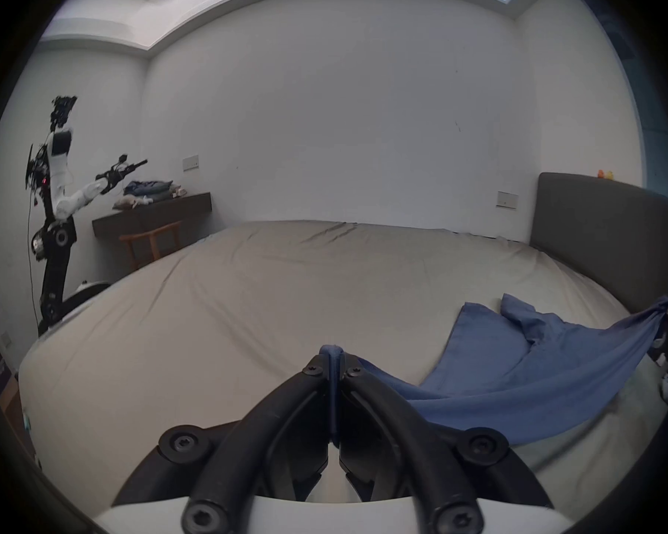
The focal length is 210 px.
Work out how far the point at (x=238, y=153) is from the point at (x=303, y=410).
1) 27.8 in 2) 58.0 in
2
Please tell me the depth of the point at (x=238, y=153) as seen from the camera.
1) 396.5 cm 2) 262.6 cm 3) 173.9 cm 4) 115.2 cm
4
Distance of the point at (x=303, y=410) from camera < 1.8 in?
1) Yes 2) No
2
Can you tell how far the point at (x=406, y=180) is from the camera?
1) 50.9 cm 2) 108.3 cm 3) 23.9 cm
2
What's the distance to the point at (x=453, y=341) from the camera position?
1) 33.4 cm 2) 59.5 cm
1
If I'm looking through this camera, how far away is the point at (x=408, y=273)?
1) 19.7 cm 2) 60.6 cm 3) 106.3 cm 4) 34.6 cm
2
